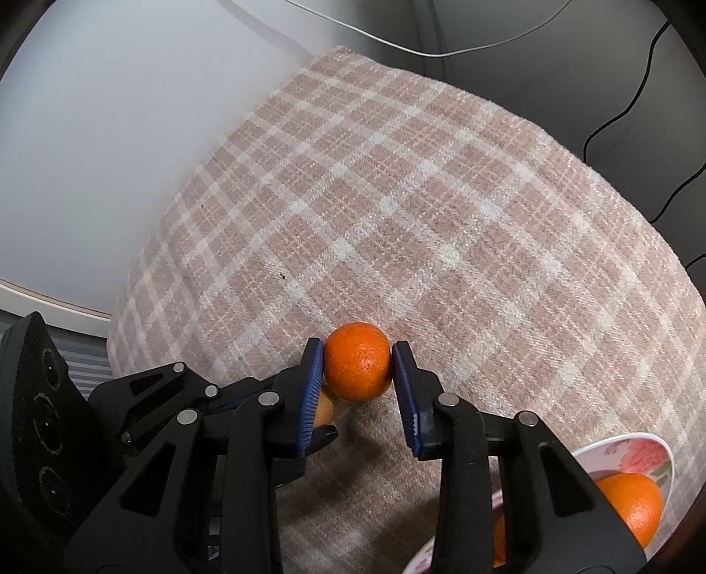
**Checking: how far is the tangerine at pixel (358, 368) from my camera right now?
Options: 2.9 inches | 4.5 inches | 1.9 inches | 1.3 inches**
4.5 inches

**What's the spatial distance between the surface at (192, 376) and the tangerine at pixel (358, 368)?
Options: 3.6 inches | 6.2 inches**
3.6 inches

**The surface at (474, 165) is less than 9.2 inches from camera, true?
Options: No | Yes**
Yes

